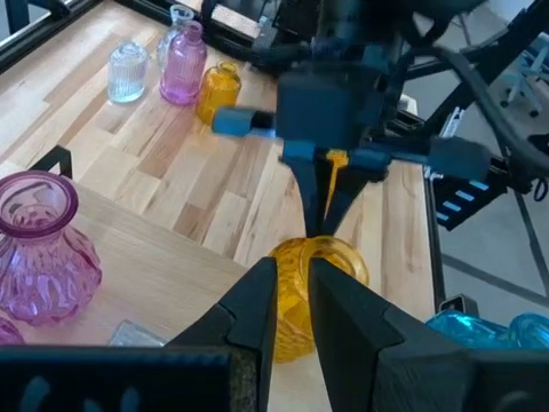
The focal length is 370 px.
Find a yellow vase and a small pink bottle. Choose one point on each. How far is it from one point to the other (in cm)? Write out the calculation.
Yellow vase: pixel (221, 80), depth ≈ 57.8 cm
Small pink bottle: pixel (188, 49), depth ≈ 56.5 cm
Offset across the image ≈ 6.6 cm
Depth offset = 57.8 - 56.5 = 1.3 cm
Distance = sqrt(offset across the image^2 + depth offset^2) = sqrt(6.6^2 + 1.3^2) = 6.7 cm
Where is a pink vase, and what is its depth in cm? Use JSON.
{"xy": [46, 274], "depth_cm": 19.3}
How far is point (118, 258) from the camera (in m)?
0.284
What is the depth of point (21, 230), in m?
0.161
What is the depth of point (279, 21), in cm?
71.2
